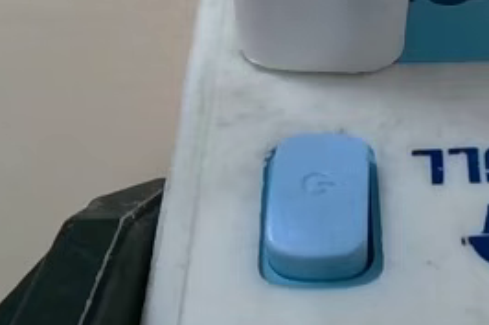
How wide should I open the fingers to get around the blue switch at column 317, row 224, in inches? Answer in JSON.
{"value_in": 0.4}
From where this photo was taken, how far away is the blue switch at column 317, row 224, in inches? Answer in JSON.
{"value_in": 2.8}
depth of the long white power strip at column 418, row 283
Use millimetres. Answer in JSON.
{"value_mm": 70}
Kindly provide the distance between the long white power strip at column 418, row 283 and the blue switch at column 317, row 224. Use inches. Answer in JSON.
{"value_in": 0.4}
